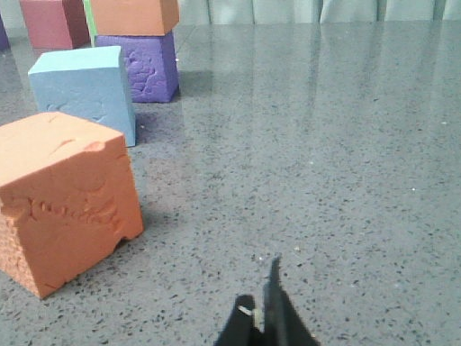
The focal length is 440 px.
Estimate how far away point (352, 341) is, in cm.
18.0
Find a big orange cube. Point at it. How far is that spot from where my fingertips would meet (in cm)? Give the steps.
Where the fingertips would meet: pixel (265, 327), depth ~ 11.7 cm
Big orange cube: pixel (54, 203), depth ~ 19.3 cm
Forward = object depth - fingertip depth = 19.3 - 11.7 = 7.6 cm
Right of the fingertips ~ -9.0 cm
Down from the fingertips ~ -3.3 cm
Distance = sqrt(forward**2 + right**2 + down**2) = sqrt(7.6**2 + (-9.0)**2 + (-3.3)**2) = 12.2 cm
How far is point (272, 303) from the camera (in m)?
0.105
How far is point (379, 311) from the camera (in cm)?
19.3
